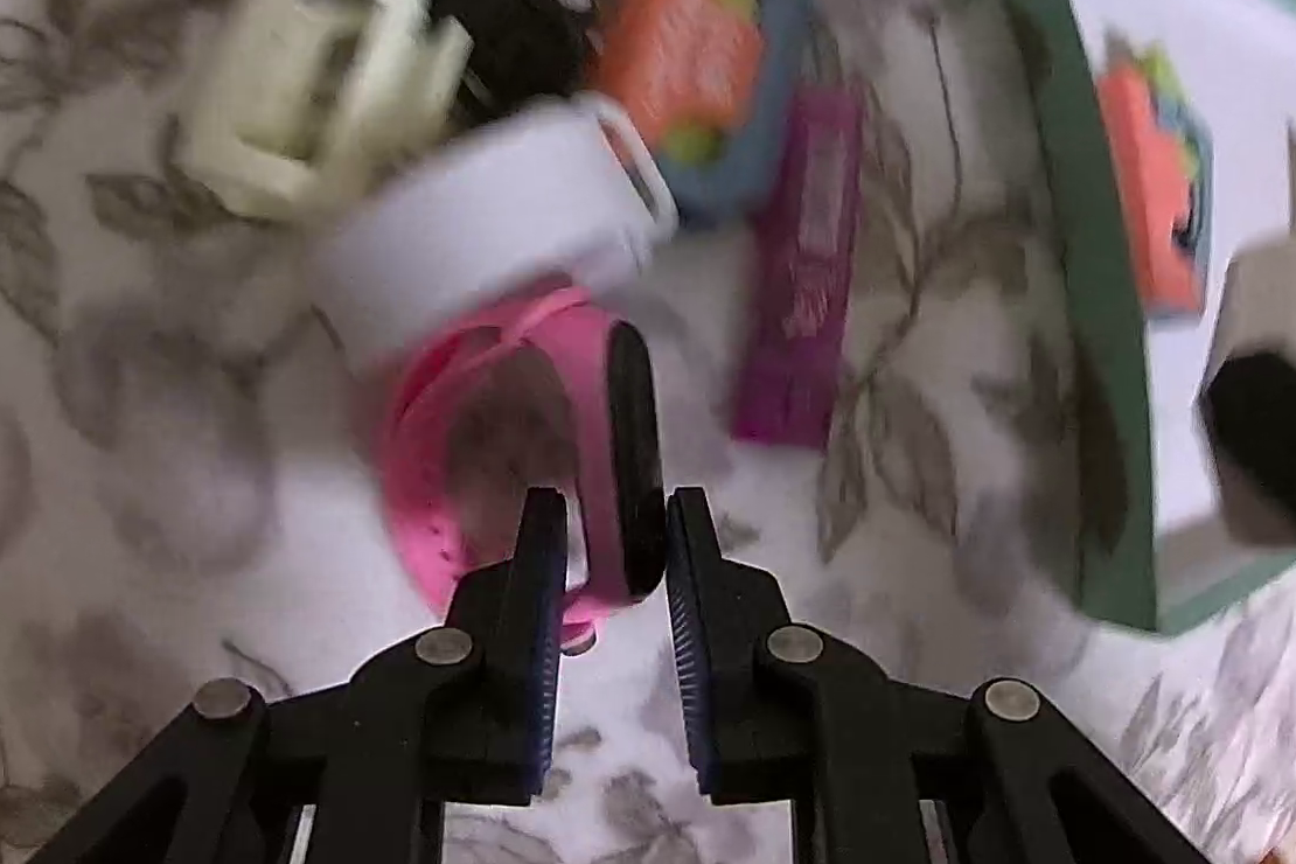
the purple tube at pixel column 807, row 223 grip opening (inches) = 0.8
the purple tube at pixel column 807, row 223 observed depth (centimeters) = 14.6
